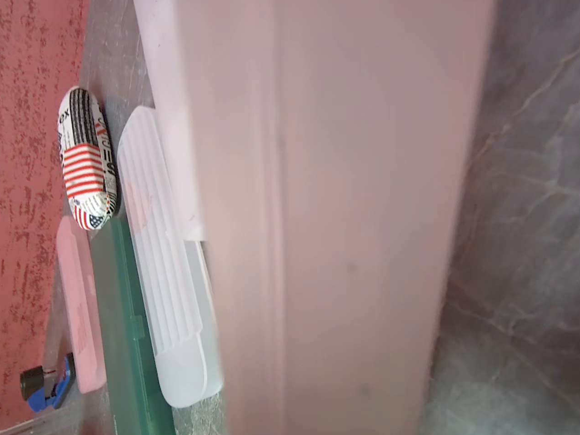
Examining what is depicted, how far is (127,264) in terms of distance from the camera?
0.283m

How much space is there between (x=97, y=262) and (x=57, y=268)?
1.107 feet

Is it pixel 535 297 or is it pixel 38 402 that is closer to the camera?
pixel 535 297

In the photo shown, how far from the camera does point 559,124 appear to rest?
86 mm

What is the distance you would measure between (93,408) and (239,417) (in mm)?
489

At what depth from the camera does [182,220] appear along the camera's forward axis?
203 mm

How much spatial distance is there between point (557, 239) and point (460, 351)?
0.157 ft

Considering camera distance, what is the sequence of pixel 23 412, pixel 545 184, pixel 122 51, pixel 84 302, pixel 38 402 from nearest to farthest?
pixel 545 184, pixel 122 51, pixel 84 302, pixel 38 402, pixel 23 412

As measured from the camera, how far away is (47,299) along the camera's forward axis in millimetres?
658

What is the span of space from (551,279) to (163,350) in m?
0.242

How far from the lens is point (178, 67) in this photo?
0.678 ft

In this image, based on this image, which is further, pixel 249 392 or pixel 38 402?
pixel 38 402

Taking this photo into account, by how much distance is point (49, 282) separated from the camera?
2.094 ft

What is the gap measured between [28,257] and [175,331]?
527 mm

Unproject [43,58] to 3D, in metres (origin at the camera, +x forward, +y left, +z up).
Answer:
(0.444, 0.330, 0.199)

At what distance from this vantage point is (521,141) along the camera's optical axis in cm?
9.3

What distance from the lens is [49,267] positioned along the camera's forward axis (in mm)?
618

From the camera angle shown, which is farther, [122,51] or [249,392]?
[122,51]

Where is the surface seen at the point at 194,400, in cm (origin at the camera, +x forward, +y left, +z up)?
(20.7, 6.3, -11.5)

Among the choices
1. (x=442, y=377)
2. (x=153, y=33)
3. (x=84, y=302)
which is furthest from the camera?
(x=84, y=302)

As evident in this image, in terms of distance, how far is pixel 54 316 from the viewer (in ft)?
1.956

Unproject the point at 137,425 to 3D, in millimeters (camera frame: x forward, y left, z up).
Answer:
(257, 125, -160)

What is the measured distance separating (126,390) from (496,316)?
0.295 meters
